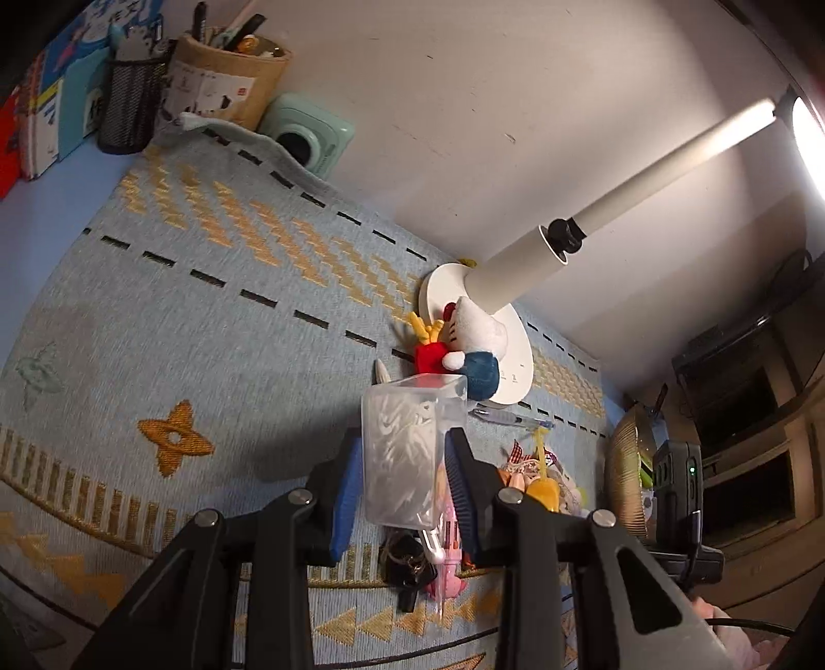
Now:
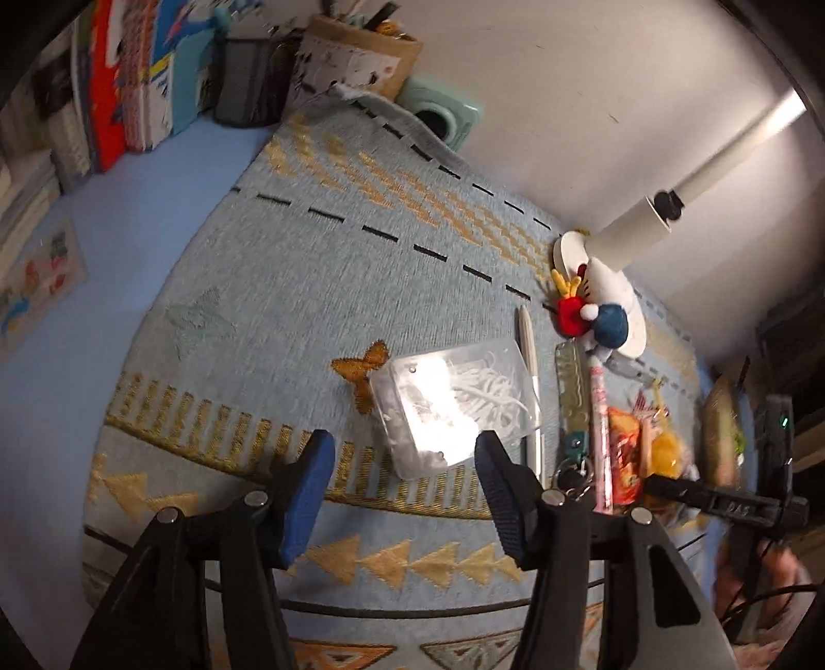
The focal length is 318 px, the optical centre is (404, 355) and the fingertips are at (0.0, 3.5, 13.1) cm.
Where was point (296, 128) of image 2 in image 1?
[152, 159]
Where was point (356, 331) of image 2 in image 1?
[164, 390]
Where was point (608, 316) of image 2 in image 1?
[476, 365]
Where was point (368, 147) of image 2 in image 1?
[224, 176]
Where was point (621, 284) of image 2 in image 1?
[495, 328]
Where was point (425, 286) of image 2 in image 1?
[243, 337]
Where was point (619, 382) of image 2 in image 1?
[492, 431]
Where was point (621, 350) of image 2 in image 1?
[493, 399]
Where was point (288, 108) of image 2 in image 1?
[154, 134]
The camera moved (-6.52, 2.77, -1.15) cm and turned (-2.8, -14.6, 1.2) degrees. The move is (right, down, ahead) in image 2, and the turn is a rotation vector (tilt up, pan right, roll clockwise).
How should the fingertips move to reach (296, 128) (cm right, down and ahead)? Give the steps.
Same point in image 1: (152, 159)
Lens distortion: too large to triangulate
Depth by eye ≈ 19.1 cm
Right of the camera ≈ -8.5 cm
Down from the camera ≈ -17.8 cm
Offset = (right, down, depth) − fingertips = (-8.5, -17.8, 19.1) − (0.0, 3.5, 13.1) = (-8.5, -21.3, 6.0) cm
Between the fingers? no
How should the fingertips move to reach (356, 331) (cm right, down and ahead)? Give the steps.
Same point in image 1: (164, 390)
Lens distortion: too large to triangulate
Depth by eye ≈ 17.6 cm
Right of the camera = (x − centre x) × depth ÷ focal length = (356 − 404) × 17.6 ÷ 318 = -2.7 cm
Down from the camera = (y − centre y) × depth ÷ focal length = (331 − 355) × 17.6 ÷ 318 = -1.3 cm
Offset = (right, down, depth) − fingertips = (-2.7, -1.3, 17.6) − (0.0, 3.5, 13.1) = (-2.7, -4.8, 4.5) cm
Between the fingers? no
